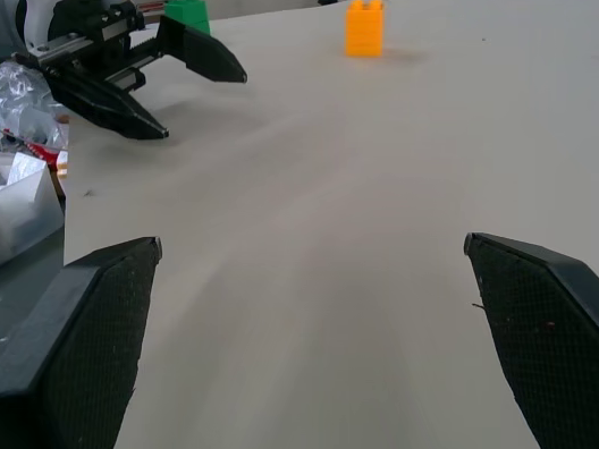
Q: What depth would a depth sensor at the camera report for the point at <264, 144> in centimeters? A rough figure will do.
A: Its depth is about 26 centimetres.
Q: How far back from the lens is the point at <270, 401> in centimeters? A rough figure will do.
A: Depth: 12 centimetres.
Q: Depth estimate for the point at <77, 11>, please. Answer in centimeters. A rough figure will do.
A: 26 centimetres or so.
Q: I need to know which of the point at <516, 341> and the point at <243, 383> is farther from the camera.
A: That's the point at <243, 383>.
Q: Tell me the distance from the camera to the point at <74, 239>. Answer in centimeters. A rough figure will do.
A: Roughly 18 centimetres.
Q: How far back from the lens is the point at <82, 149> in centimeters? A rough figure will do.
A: Maybe 25 centimetres.
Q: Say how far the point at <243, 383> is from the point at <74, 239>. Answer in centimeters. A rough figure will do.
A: Approximately 11 centimetres.
